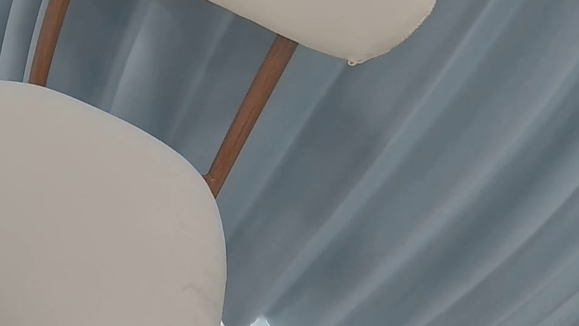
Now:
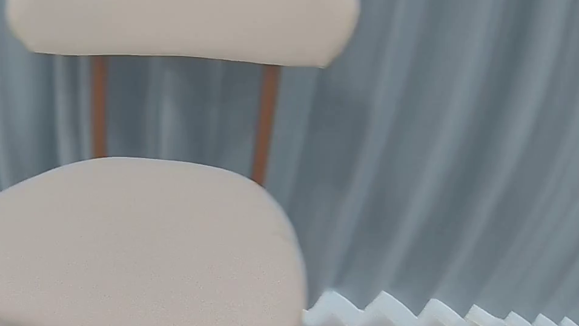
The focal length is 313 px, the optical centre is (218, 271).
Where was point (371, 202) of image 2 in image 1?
[340, 245]
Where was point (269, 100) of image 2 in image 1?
[268, 84]
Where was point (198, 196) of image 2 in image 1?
[113, 179]
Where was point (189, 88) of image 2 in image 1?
[178, 34]
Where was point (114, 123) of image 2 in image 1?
[69, 46]
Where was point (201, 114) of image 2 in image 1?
[181, 72]
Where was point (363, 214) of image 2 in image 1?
[326, 255]
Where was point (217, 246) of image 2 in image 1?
[88, 281]
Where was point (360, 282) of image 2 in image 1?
[296, 324]
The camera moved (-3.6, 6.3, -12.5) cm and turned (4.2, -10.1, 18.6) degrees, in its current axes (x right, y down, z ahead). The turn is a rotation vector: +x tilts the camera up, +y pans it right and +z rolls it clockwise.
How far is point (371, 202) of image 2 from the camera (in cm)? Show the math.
Same point in image 1: (340, 245)
Lens distortion: too large to triangulate
Depth: about 71.4 cm
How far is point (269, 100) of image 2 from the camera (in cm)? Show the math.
Same point in image 1: (268, 84)
Lens distortion: too large to triangulate
Depth: about 47.0 cm
